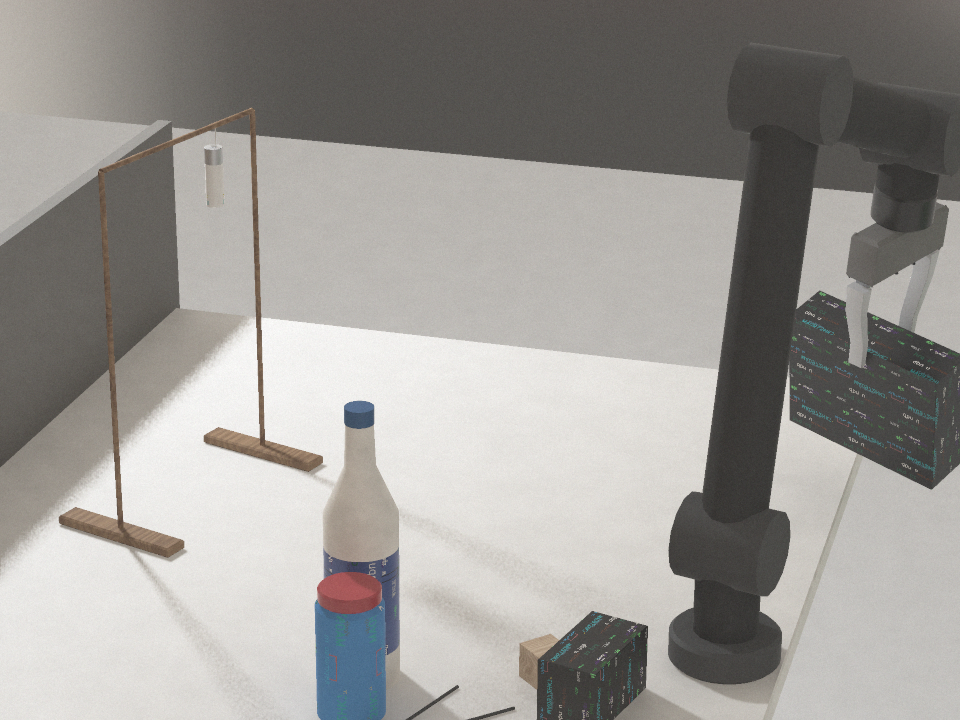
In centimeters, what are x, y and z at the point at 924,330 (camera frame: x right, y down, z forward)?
(106.1, -7.0, 592.7)

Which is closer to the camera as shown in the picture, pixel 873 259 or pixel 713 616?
pixel 713 616

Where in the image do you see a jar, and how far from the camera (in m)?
(350,648), 2.403 m

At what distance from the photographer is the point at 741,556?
2480 mm

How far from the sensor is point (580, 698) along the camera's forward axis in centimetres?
242.3

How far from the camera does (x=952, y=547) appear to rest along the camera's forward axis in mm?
4870

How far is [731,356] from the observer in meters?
2.471

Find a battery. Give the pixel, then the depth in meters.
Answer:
(214,176), 2.835 meters

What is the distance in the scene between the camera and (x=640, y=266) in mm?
6322

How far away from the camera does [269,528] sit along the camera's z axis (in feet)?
9.371

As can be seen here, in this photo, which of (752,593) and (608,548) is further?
(608,548)

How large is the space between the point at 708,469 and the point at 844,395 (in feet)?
1.392

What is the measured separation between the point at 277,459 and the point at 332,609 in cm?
64.2

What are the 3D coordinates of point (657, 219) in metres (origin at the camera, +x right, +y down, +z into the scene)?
(0.476, -0.377, 6.656)

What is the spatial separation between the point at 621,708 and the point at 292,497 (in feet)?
2.002

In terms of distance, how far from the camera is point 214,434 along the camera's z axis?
3.069 metres

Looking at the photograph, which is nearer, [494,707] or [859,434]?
[494,707]

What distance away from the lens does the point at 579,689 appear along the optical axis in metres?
2.420

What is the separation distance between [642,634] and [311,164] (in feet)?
15.445
